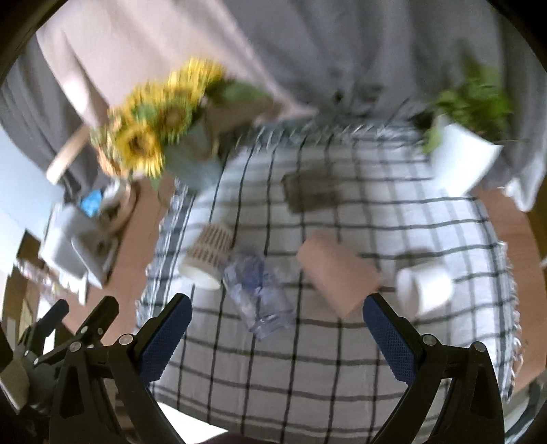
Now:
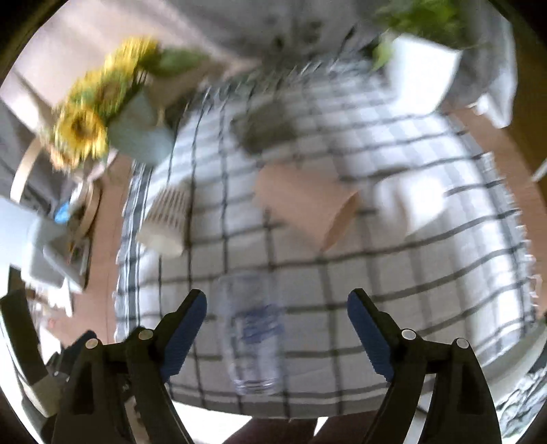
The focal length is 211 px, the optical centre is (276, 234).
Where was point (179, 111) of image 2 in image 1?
[231, 142]
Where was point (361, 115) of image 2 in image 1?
[402, 192]
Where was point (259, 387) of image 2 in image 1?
[262, 414]
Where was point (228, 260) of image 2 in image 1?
[260, 307]
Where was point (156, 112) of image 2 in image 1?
[211, 143]
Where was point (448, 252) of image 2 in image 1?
[446, 332]
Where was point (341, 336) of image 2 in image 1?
[341, 386]
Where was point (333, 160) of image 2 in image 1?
[369, 234]
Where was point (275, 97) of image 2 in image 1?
[326, 155]
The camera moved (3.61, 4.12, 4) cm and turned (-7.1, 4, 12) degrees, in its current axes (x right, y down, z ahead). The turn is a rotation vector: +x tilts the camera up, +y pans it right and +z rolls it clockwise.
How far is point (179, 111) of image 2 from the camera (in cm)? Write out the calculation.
Same point in image 1: (231, 142)
Lens distortion: too large to triangulate
Estimated depth ≈ 40.7 cm
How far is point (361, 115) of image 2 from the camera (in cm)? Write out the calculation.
Same point in image 1: (402, 192)
Lens distortion: too large to triangulate
Estimated depth ≈ 30.3 cm
